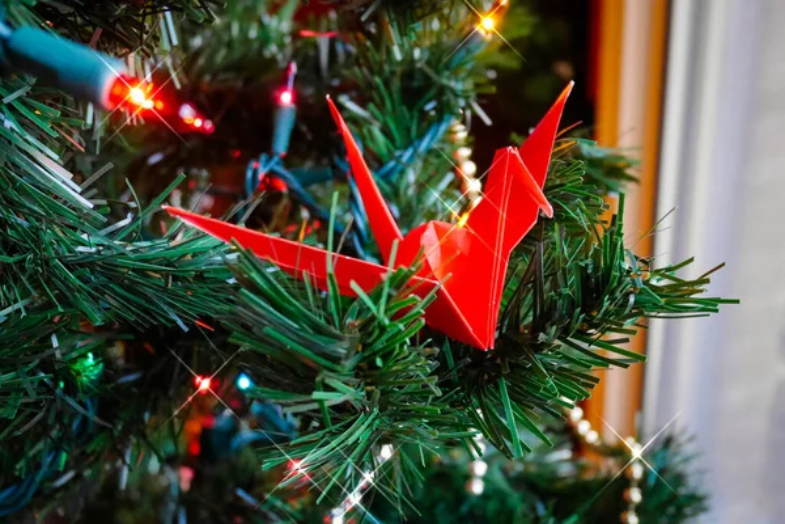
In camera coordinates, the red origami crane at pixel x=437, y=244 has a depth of 37.4cm.
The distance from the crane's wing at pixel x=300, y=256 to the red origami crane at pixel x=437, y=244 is 5.0cm.
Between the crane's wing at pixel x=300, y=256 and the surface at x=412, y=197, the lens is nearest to the crane's wing at pixel x=300, y=256.
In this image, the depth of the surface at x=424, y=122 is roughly 53.2cm.
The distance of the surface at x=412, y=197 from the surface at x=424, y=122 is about 3.7cm.
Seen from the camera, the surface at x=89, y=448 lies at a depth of 47.1cm.
